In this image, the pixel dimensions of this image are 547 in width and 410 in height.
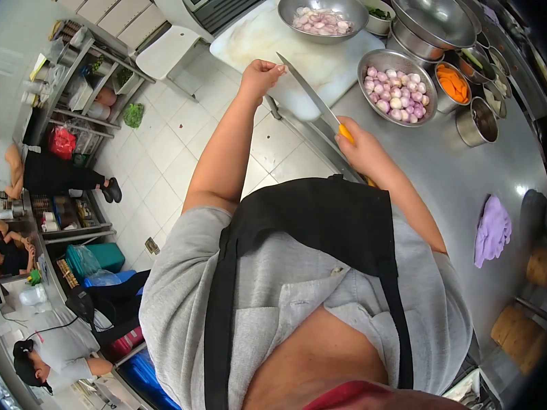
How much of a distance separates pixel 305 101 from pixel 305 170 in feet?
2.807

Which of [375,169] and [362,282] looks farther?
[375,169]

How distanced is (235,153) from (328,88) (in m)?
0.283

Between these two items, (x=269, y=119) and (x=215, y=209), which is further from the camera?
(x=269, y=119)

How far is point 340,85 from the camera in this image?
1.406ft

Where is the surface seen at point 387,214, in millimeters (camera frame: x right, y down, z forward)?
(137, 12, 229)

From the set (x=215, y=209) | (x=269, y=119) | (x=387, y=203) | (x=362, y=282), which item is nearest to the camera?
(x=362, y=282)

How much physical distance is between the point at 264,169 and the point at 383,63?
1.002 metres

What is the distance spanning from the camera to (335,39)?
39.2cm

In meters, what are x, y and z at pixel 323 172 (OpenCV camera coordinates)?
(0.302, -0.193, 1.238)

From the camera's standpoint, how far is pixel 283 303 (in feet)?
0.477

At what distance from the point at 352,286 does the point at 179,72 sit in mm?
1928

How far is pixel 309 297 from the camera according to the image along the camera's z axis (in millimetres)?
148

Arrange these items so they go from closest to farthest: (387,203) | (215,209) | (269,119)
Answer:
1. (387,203)
2. (215,209)
3. (269,119)

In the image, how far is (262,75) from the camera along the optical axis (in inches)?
14.27

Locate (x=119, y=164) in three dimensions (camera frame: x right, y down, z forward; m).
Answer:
(-1.411, -0.368, 1.552)

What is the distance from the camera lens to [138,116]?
142.3cm

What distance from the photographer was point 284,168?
4.272 ft

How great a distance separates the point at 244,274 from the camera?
178 mm

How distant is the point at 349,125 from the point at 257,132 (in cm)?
103.8

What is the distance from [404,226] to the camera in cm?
22.2

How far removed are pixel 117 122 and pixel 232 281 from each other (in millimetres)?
2271
